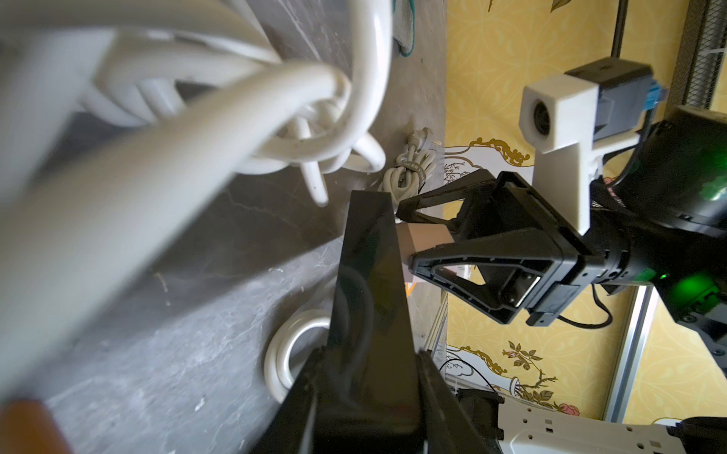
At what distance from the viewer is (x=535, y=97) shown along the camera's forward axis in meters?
0.140

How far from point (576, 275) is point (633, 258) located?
4.6cm

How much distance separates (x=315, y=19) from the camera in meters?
0.173

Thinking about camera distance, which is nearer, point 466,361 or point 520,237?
point 520,237

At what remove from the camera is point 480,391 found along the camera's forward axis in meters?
0.464

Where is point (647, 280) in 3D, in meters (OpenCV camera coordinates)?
(0.182, 0.036, 0.164)

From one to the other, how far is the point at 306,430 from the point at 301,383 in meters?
0.013

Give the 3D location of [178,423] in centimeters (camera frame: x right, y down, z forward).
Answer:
(-8.4, 8.6, 11.4)

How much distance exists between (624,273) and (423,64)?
361 millimetres

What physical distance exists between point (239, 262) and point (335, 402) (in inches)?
3.47

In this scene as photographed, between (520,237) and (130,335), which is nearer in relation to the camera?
(130,335)

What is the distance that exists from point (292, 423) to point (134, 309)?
8.0cm

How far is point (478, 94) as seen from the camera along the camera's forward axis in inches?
22.81

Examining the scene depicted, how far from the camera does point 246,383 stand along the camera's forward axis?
0.477ft

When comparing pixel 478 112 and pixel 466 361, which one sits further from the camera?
pixel 466 361

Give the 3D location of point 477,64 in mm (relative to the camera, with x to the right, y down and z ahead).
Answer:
(249, -325, 566)

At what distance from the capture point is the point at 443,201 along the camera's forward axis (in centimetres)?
20.7

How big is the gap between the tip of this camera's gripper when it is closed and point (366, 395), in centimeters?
1.6

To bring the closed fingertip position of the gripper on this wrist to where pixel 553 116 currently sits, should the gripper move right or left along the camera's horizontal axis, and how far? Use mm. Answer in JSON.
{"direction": "right", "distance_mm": 94}

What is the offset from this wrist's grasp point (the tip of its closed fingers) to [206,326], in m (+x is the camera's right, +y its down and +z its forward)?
(-0.077, -0.002, 0.027)

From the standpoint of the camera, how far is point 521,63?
0.531m

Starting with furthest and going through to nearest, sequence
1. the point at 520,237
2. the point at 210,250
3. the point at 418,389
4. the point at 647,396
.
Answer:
the point at 647,396 → the point at 520,237 → the point at 210,250 → the point at 418,389

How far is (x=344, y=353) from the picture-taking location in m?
0.090

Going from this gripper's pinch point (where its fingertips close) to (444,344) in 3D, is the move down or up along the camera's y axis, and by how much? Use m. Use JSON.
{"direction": "down", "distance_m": 0.284}

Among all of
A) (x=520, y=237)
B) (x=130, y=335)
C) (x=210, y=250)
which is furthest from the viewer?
(x=520, y=237)

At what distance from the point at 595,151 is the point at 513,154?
506 mm

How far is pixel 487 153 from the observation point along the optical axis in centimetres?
60.3
